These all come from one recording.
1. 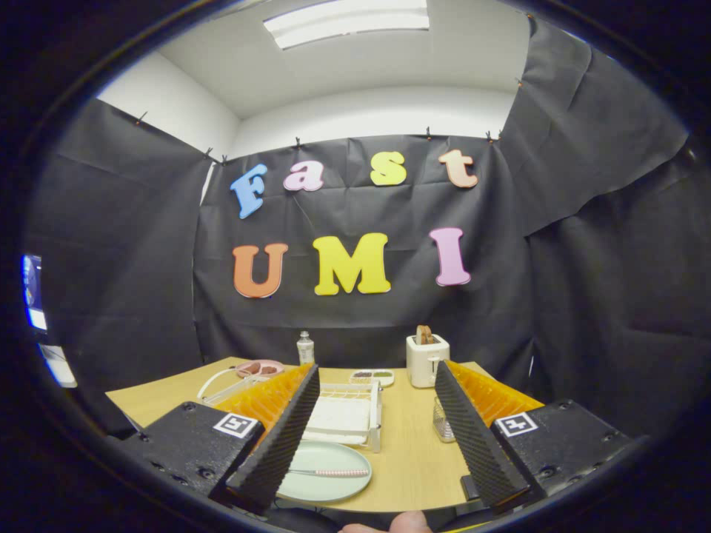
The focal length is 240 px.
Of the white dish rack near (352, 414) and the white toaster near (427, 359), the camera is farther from the white toaster.
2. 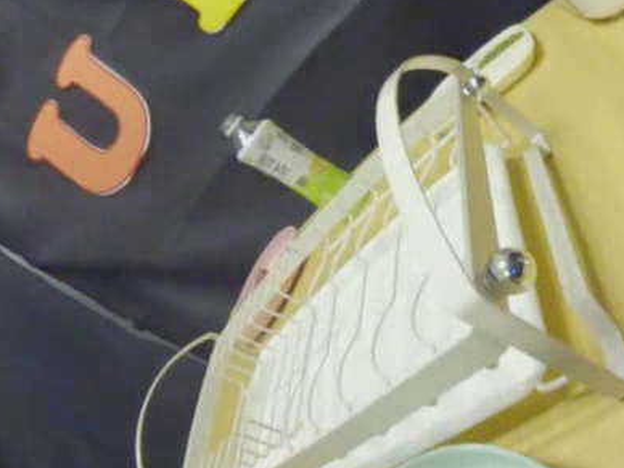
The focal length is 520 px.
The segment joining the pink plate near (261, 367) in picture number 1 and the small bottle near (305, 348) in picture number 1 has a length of two hundred sixty-six millimetres.
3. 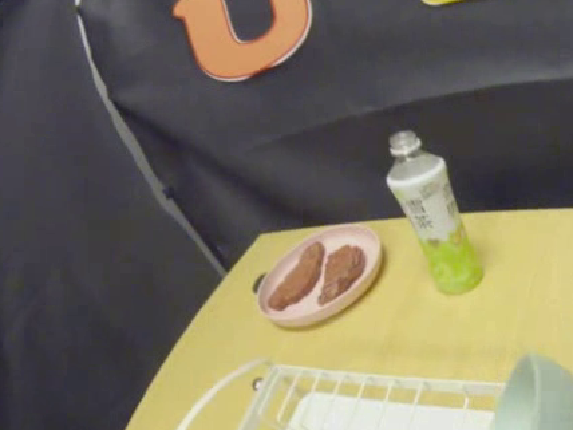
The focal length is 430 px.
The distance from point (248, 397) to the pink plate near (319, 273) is two hundred thirty-five millimetres.
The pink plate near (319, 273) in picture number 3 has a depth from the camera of six hundred forty-two millimetres.
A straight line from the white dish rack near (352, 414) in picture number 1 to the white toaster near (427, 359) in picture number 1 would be three hundred eight millimetres long.
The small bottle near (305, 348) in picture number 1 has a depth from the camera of seven hundred eighty-three millimetres.
